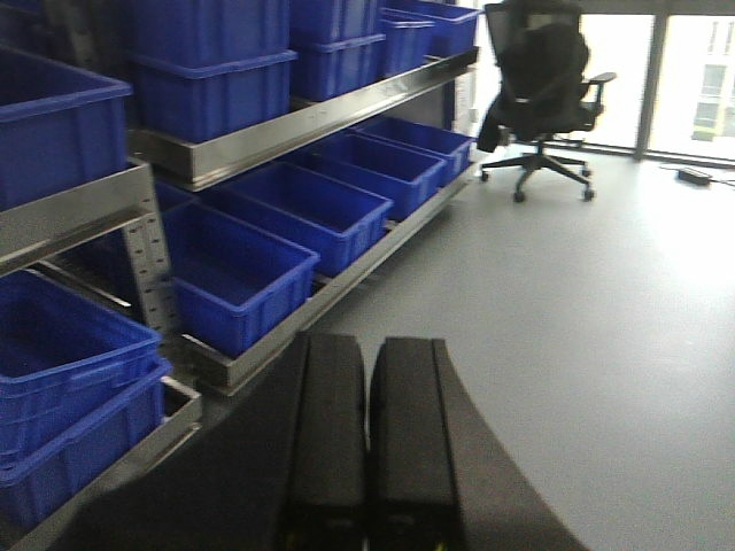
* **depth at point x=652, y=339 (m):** 1.96
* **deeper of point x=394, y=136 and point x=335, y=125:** point x=394, y=136
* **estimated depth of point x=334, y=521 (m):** 0.07
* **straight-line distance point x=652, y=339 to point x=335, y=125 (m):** 1.32
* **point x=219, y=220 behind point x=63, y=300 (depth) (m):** 0.51
